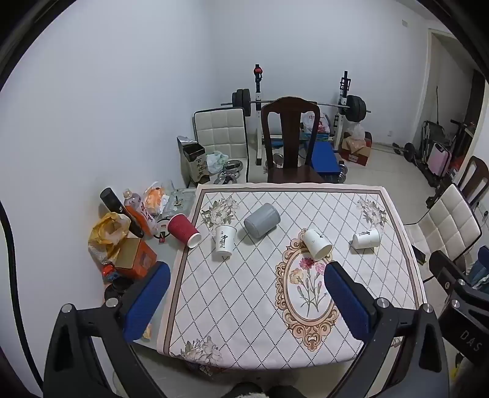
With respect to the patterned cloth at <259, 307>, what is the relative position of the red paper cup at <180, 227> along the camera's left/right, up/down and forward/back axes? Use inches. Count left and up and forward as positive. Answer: (10.4, 8.8, 5.2)
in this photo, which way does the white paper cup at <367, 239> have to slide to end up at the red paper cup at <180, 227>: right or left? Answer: left
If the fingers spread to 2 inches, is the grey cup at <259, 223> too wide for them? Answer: yes
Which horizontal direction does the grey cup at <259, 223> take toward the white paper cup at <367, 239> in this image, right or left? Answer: right
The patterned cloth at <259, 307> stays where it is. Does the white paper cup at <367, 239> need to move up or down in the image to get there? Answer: down
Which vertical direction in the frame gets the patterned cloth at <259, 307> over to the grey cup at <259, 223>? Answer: up
